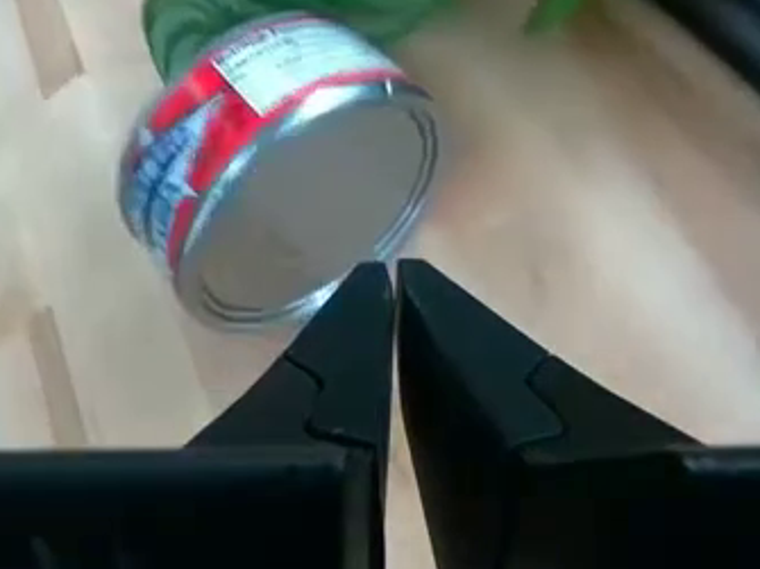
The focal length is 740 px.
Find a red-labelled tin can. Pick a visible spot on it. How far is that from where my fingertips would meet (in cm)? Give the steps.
Where the fingertips would meet: pixel (406, 302), depth ≈ 10.9 cm
Red-labelled tin can: pixel (282, 171), depth ≈ 16.9 cm
Ahead = object depth - fingertip depth = 16.9 - 10.9 = 6.0 cm
Right of the fingertips ≈ -2.2 cm
Down from the fingertips ≈ -2.0 cm
Straight-line distance = sqrt(ahead^2 + right^2 + down^2) = sqrt(6.0^2 + (-2.2)^2 + (-2.0)^2) = 6.7 cm
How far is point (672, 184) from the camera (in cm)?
20.5
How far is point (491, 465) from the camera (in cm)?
6.3
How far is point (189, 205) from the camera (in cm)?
16.3
